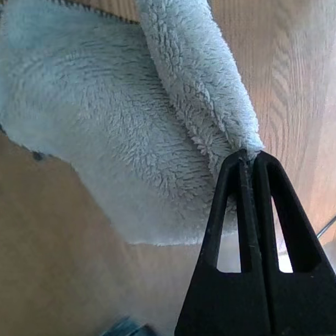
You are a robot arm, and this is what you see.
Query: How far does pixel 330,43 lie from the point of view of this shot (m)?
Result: Looking through the camera, pixel 330,43 is about 0.474 m away.
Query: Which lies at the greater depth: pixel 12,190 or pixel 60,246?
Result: Ranking pixel 12,190 and pixel 60,246 by depth, the farther comes out as pixel 60,246.
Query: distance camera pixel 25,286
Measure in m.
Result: The distance between the lens and pixel 25,286 is 0.347 m.
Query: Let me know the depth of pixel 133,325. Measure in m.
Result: The distance between the camera and pixel 133,325 comes out to 0.400 m.
